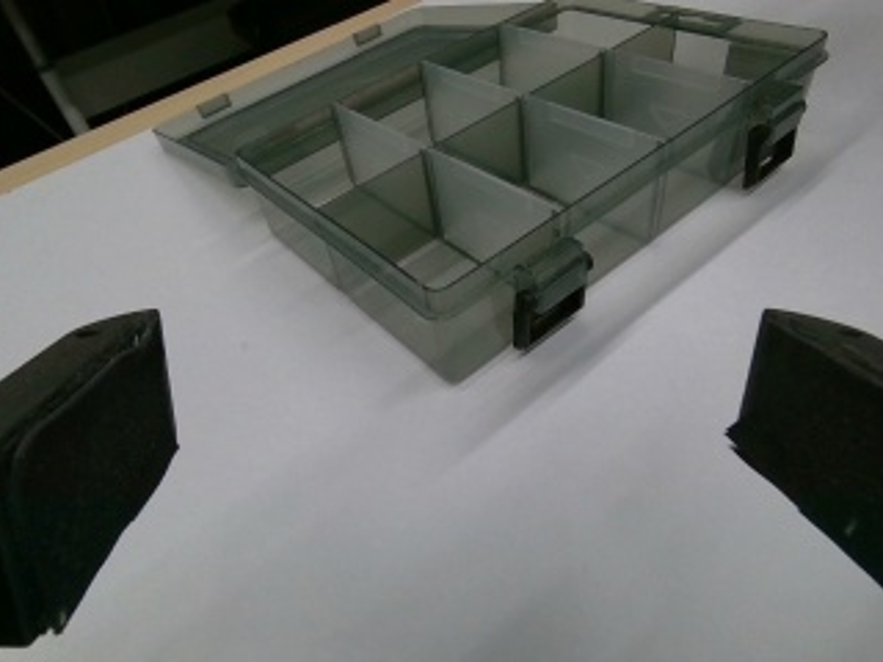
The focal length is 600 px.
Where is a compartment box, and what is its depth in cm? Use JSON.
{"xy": [481, 199], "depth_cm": 20.5}
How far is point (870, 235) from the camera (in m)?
0.205
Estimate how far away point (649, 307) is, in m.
0.199
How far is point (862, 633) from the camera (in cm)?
12.5
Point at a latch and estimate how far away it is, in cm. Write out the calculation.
Pixel: (553, 279)
Edges: (513, 316), (588, 260)
Apparent span = √((588 - 513)² + (316 - 260)²) = 94 px
Real span ≈ 2.8 cm
Depth = focal length × real span / apparent span = 600 × 2.8 / 94 = 17.9 cm
